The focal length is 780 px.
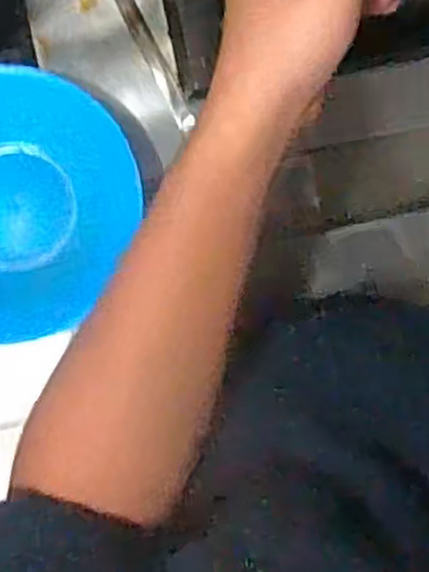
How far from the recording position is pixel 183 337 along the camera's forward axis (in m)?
0.39

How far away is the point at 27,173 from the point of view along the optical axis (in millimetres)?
652

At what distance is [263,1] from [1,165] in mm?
386

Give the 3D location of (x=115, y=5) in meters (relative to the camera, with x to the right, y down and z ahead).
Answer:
(-0.088, -0.250, 0.675)

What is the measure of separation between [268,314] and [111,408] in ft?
1.04

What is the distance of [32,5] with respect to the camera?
2.178 ft

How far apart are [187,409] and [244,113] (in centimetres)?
16.3

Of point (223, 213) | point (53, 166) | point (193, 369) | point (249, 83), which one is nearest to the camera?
point (249, 83)

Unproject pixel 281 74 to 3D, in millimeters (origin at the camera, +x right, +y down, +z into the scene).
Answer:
(28, -88, 317)

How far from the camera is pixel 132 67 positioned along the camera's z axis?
26.77 inches

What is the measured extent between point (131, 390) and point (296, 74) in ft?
0.57

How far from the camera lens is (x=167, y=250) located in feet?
1.17

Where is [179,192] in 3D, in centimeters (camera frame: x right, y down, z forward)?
(-1.5, -4.1, 34.3)

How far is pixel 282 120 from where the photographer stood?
332 mm

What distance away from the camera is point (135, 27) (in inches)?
26.75

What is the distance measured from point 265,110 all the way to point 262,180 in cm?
3.9

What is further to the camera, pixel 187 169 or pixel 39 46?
pixel 39 46

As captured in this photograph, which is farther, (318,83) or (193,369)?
(193,369)

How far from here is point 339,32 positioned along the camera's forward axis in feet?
1.03

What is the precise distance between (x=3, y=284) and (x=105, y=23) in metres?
0.24

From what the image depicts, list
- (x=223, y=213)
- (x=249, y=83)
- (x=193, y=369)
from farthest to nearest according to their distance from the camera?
(x=193, y=369)
(x=223, y=213)
(x=249, y=83)

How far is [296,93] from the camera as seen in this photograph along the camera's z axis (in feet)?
1.06

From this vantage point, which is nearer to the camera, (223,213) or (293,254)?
(223,213)
